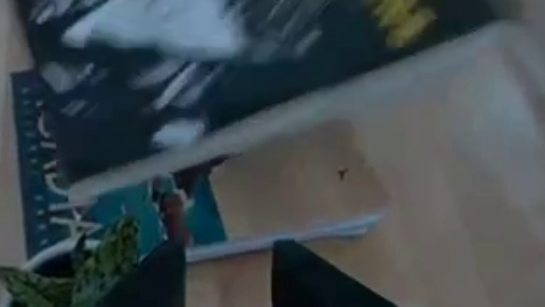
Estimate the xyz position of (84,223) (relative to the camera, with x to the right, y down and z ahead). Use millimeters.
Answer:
(-114, 42, 332)

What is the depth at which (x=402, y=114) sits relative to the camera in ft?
1.427

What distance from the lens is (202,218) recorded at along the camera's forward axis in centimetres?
35.2

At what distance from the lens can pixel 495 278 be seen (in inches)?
14.87

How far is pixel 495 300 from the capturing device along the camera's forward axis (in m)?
0.368

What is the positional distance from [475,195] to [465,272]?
60 mm

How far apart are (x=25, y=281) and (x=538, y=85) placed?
41.2cm

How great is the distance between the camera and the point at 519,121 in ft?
1.498

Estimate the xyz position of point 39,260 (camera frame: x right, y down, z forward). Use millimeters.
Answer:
(-106, 49, 246)

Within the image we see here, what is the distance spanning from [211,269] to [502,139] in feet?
0.778

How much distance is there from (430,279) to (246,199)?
0.121m

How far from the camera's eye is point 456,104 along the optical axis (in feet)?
1.487

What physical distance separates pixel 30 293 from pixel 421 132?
0.982 ft

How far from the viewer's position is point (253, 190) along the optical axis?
0.373 metres

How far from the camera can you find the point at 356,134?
0.416m

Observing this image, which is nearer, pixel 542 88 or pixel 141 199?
pixel 141 199

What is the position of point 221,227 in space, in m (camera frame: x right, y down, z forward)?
(-0.032, 0.045, 0.352)

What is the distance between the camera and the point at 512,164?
0.433m

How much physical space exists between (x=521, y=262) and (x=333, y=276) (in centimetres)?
33.2
